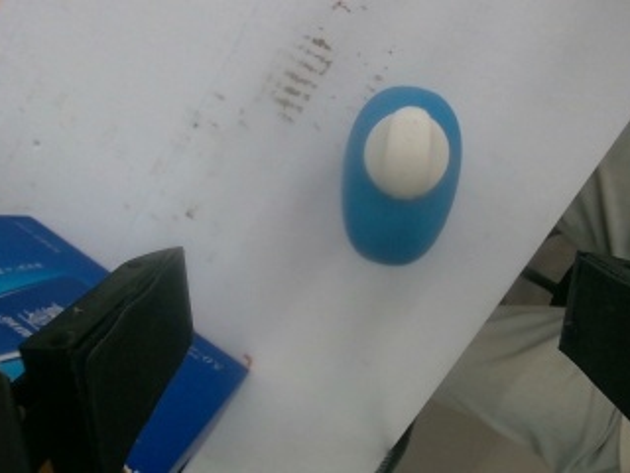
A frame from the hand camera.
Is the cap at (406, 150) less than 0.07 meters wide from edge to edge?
Yes.
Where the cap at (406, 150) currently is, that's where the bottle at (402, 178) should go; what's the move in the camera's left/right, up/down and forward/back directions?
Right 0.001 meters, up 0.010 meters and back 0.005 meters.
